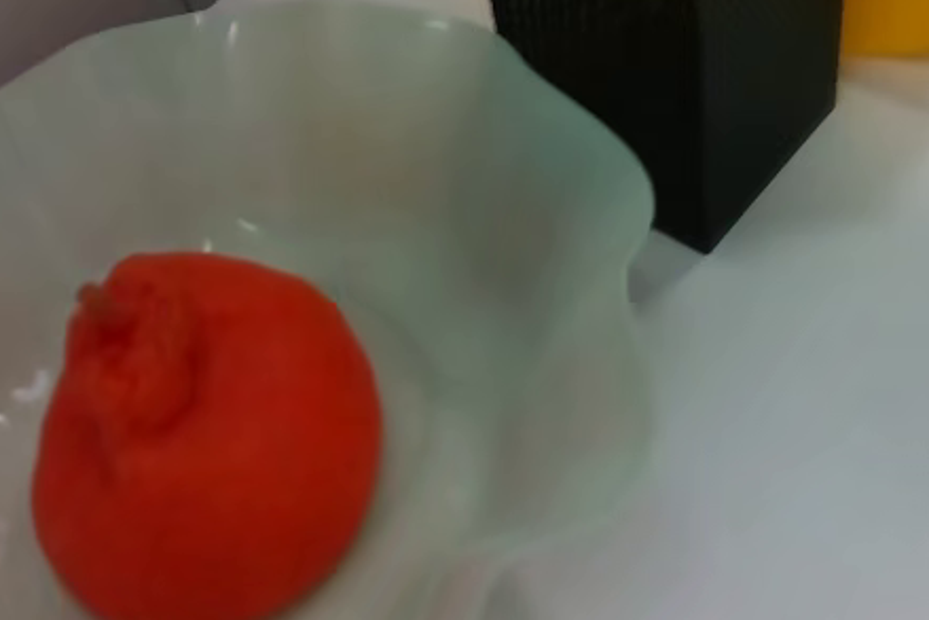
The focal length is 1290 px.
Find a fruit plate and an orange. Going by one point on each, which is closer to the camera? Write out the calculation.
Fruit plate: at (472, 166), depth ~ 35.1 cm
Orange: at (208, 472), depth ~ 27.3 cm
Comparison: 27.3 < 35.1
Closer to the camera: orange
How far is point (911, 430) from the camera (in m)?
0.322
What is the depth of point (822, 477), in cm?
31.6
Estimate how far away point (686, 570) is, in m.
0.304
